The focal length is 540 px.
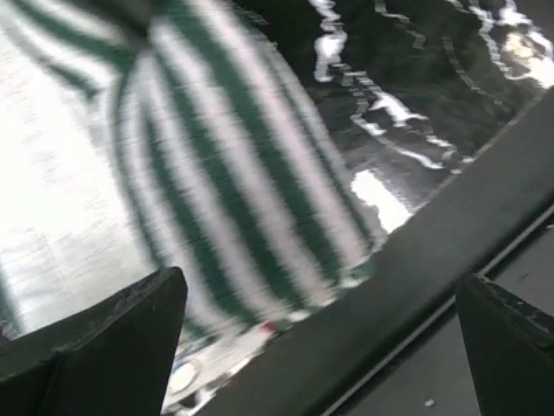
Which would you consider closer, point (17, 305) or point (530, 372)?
point (530, 372)

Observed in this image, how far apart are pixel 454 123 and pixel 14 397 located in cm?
20.0

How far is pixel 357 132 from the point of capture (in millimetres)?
232

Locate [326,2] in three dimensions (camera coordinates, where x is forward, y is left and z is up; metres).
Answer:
(0.236, -0.022, 0.091)

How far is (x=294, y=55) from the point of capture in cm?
23.7

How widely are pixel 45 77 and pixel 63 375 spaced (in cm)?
17.6

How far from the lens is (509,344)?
106 millimetres

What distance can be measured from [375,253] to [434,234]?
0.027m

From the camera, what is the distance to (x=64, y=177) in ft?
0.738

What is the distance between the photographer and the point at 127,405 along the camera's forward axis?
0.111 m

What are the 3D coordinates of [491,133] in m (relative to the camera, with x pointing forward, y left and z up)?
(0.224, -0.093, 0.032)

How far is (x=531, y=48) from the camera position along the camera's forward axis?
22.3cm

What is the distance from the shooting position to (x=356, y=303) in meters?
0.231

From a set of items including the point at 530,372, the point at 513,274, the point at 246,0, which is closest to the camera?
the point at 530,372

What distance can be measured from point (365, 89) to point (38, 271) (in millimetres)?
153

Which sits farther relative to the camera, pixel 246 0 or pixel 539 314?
pixel 246 0

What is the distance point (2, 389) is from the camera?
0.070 meters

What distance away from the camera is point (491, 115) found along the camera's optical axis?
224 mm

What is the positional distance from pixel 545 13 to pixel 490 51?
0.096 feet

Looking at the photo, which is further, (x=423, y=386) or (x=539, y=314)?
(x=423, y=386)

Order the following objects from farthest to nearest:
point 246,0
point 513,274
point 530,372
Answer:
point 246,0, point 513,274, point 530,372

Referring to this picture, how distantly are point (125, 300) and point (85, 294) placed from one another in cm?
11.2

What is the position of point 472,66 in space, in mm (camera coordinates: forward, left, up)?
(226, -85, 62)
